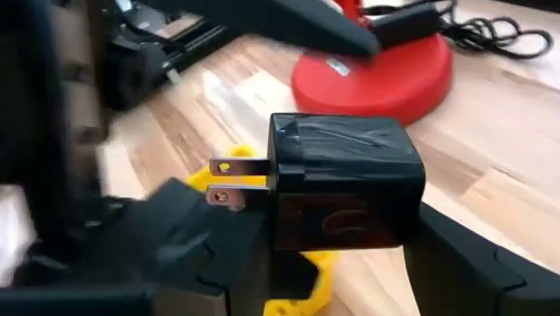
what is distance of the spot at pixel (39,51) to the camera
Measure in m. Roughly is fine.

0.10

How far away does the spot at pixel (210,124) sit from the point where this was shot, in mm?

389

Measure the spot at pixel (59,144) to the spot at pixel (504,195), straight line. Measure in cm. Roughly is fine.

24

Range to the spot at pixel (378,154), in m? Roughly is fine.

0.09

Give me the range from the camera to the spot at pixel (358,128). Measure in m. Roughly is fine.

0.10

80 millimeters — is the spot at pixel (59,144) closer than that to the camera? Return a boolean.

false

